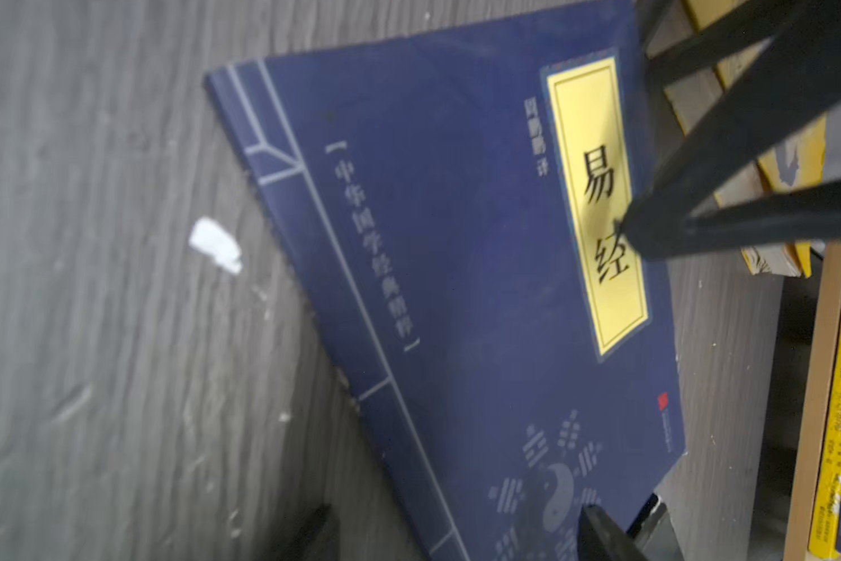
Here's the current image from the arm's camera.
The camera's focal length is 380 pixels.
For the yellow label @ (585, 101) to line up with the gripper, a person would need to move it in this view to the left.
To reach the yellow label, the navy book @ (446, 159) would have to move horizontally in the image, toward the right.
